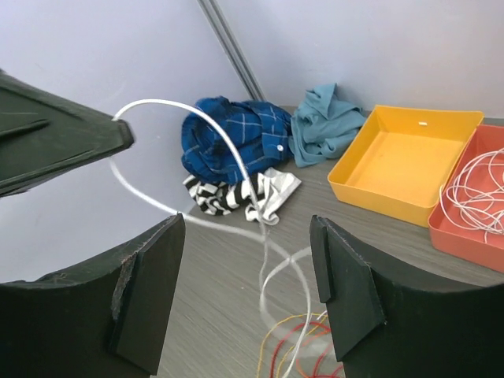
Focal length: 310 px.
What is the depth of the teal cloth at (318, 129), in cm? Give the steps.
True size ≈ 16.7 cm
Endpoints: (295, 161), (342, 99)
Apparent size = √((342 - 295)² + (161 - 99)²) = 78 px
Distance from the camera = focal length · true size / apparent size = 310 · 16.7 / 78 = 66.4 cm
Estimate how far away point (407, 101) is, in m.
0.63
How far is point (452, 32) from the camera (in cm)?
48.0
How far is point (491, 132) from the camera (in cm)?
46.2
